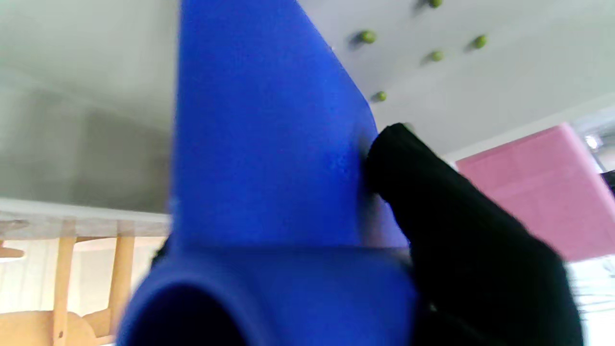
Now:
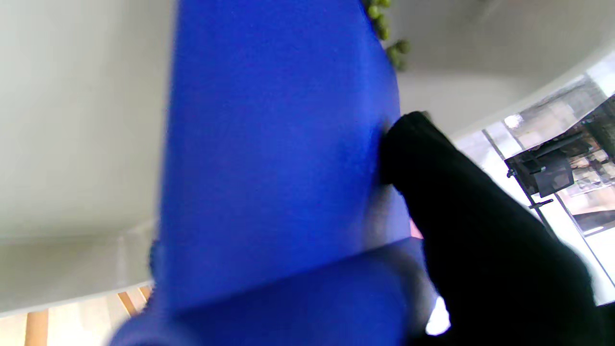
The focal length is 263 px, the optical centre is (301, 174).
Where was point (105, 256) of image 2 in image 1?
hidden
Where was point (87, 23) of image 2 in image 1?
out of view
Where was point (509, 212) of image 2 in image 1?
on the gripper
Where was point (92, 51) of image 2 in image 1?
out of view
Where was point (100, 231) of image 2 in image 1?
hidden
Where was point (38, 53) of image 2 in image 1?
out of view
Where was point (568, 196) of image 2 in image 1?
out of view
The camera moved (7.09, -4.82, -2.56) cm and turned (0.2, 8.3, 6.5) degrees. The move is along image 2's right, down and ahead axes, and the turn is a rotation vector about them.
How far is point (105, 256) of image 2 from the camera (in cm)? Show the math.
Match in image 1: hidden, so can't triangulate
Depth by eye ~ 18.6 cm
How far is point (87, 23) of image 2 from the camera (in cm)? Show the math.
Match in image 1: out of view, so can't triangulate
Depth by eye ~ 6.4 cm
